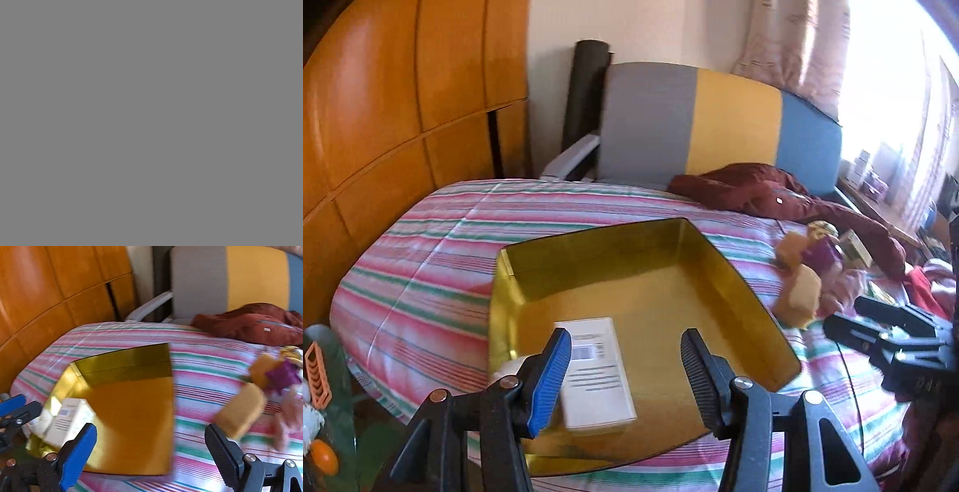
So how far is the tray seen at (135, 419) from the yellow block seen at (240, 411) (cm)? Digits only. 17.6
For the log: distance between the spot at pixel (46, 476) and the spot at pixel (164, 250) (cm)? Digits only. 125.8
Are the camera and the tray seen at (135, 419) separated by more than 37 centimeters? no
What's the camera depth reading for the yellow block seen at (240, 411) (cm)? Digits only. 18.8
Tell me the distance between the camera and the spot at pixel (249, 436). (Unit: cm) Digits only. 19.8
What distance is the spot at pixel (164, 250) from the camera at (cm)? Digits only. 89.6
